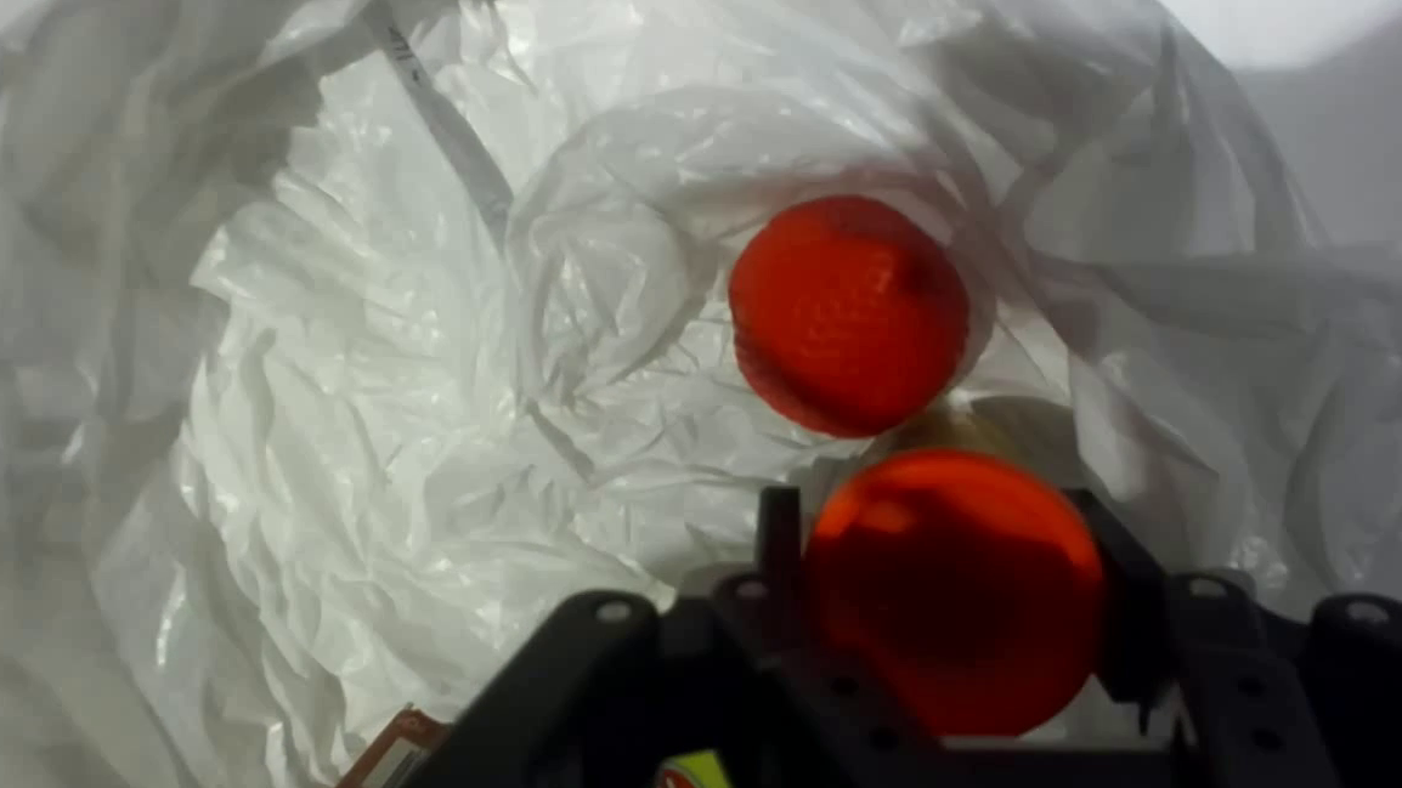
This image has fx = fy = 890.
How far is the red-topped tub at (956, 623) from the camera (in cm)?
14.5
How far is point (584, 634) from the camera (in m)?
0.113
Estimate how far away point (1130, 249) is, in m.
0.160
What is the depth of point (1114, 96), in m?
0.156
